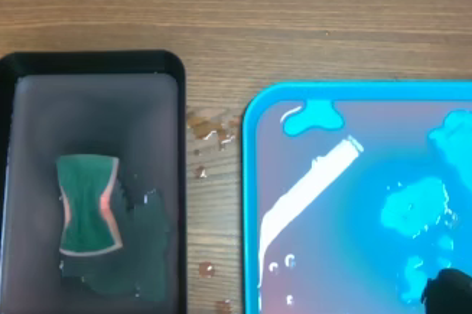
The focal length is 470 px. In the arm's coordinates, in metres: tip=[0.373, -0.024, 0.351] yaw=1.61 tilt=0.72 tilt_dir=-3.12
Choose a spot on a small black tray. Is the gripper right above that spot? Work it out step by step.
Small black tray: at (62, 92)
Spot straight below the gripper: (195, 258)
Offset right in the picture: about -0.138 m
Offset up in the picture: about 0.164 m
Picture right, in the arm's axes = (cos(yaw), sin(yaw)) = (cos(1.61), sin(1.61)) = (-0.039, 0.999)
Picture up, in the arm's axes = (-sin(yaw), cos(yaw)) = (-0.999, -0.039)
Move = offset right * picture right + offset up * picture up = -0.138 * (-0.039, 0.999) + 0.164 * (-0.999, -0.039) = (-0.158, -0.144) m
Goal = tip + move = (0.373, -0.024) + (-0.158, -0.144) = (0.215, -0.168) m
Distance to move = sqrt((-0.158)^2 + (-0.144)^2) = 0.214 m
Lined up (within 0.02 m)? 0.214 >= 0.02, so no
